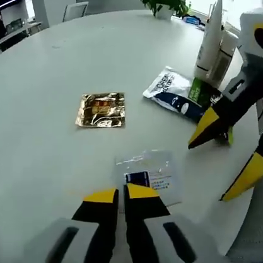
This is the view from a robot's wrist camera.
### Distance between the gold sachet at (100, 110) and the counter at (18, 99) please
About 6.9 inches

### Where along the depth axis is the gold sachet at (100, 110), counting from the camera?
About 6.9 inches

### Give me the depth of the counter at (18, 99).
About 7.1 inches

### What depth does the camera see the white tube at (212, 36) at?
About 5.8 inches

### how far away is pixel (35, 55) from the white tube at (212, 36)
About 18.8 inches

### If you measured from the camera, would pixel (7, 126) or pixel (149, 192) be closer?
Pixel (149, 192)

